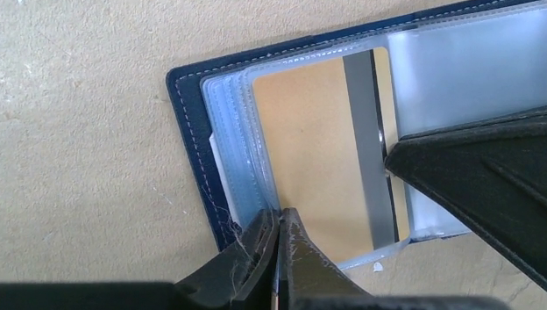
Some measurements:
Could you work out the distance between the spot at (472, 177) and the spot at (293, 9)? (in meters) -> approximately 0.093 metres
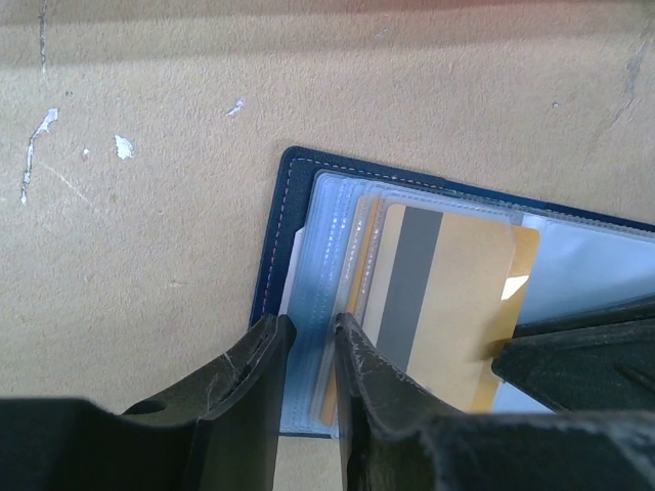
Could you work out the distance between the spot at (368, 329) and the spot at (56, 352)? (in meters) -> approximately 0.104 metres
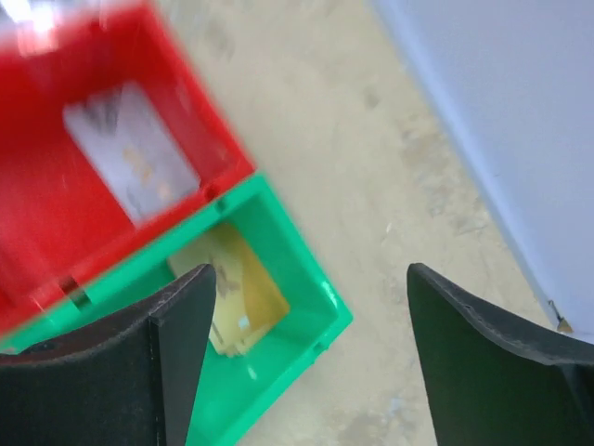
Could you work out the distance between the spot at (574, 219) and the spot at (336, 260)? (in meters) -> approximately 0.317 metres
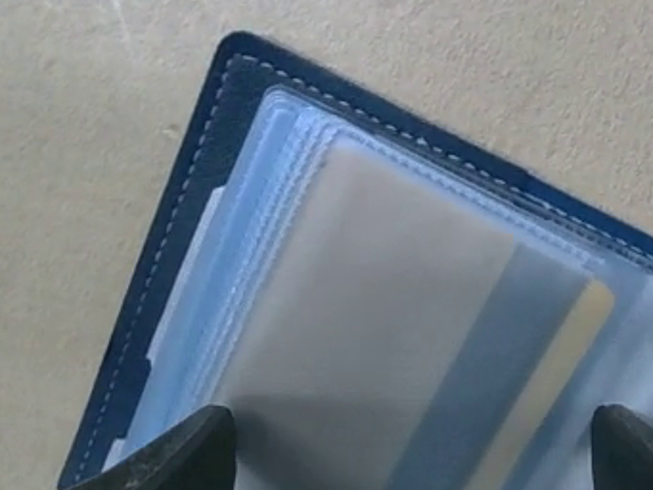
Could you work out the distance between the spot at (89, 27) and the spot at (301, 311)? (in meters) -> approximately 0.064 metres
